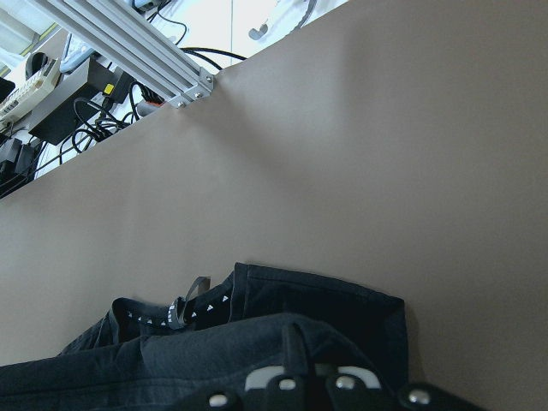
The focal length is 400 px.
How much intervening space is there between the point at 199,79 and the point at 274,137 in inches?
6.15

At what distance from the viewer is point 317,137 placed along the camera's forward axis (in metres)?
0.42

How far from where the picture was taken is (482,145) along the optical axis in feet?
1.03

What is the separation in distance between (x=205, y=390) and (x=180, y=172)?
0.47 metres

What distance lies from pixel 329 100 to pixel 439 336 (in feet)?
0.85

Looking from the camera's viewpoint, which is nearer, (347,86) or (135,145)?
(347,86)

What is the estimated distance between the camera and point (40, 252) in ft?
2.30

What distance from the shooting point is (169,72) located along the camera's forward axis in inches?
20.52

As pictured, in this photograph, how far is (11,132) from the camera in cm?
106.1

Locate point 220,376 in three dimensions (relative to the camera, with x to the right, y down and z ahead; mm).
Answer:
(-30, 95, 219)

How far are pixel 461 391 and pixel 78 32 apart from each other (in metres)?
0.52

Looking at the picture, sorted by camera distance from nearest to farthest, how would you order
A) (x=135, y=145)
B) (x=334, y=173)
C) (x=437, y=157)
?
(x=437, y=157) < (x=334, y=173) < (x=135, y=145)

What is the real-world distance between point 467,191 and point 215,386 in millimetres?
266

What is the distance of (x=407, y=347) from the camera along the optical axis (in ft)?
0.94

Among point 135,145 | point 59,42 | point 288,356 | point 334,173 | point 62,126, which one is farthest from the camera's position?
point 59,42

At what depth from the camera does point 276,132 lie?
1.528 feet

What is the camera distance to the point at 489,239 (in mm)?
285

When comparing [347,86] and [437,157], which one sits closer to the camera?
[437,157]

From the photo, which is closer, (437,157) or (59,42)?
(437,157)

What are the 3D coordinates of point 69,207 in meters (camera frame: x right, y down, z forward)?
(-0.361, 0.007, 0.696)

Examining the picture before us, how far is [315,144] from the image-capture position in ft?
1.38

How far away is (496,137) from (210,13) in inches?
26.88

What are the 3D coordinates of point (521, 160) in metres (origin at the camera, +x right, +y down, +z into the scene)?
(0.183, -0.032, 0.293)
